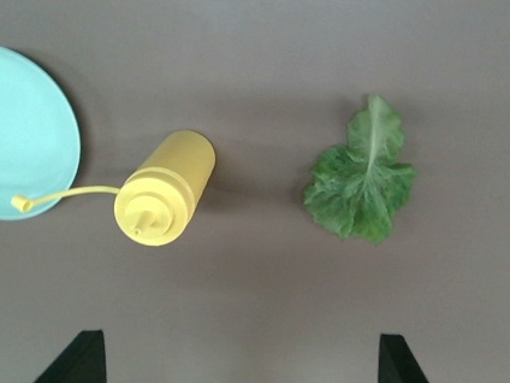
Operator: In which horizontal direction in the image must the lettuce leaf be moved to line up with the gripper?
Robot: Left.
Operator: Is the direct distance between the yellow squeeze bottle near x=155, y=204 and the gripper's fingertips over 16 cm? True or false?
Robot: True.
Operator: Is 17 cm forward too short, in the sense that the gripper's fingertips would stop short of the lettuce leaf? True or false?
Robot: True.
